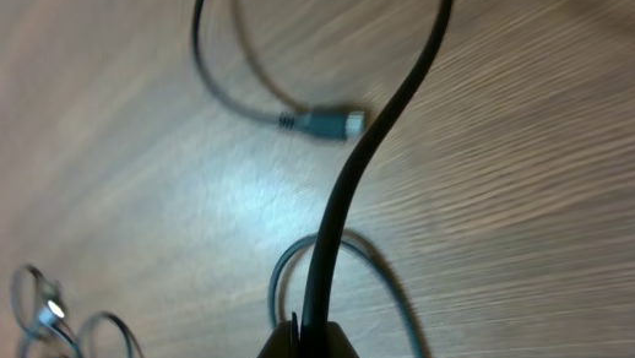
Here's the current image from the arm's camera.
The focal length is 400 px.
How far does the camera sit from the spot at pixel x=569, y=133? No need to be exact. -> 18 centimeters
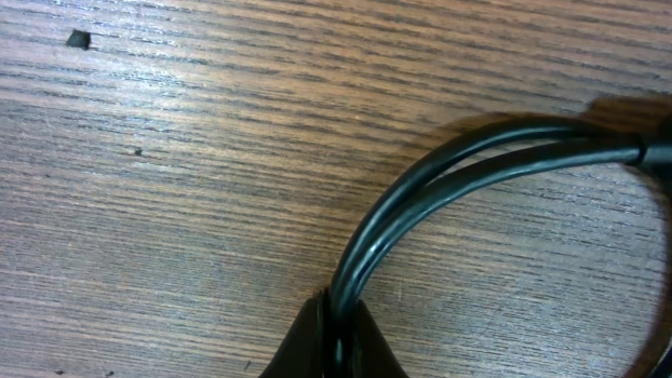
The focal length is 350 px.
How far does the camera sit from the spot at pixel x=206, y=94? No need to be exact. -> 8 centimeters
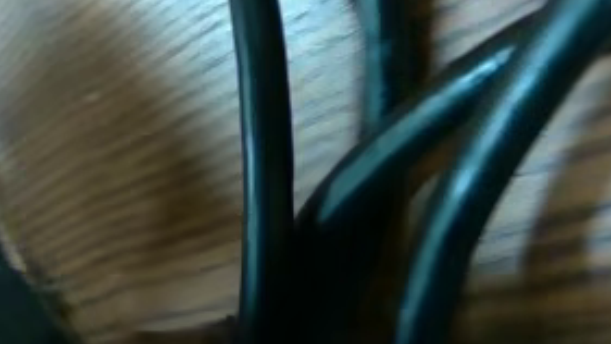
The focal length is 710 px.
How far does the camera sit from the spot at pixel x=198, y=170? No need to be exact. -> 11 centimeters
